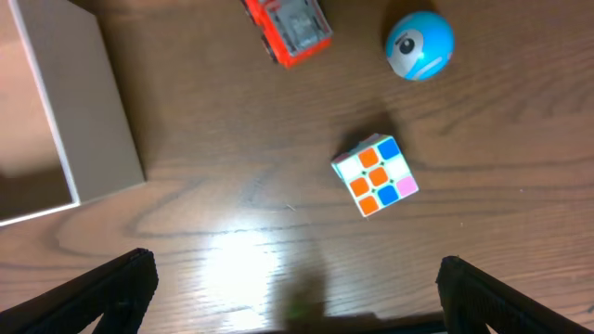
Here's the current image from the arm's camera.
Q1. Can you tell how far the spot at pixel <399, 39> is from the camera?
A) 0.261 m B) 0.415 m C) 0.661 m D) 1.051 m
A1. A

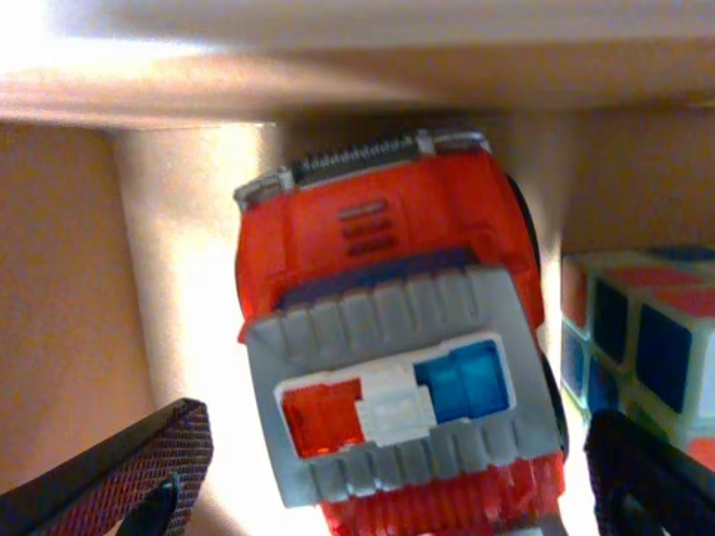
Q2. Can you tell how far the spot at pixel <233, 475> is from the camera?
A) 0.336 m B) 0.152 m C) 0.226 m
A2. B

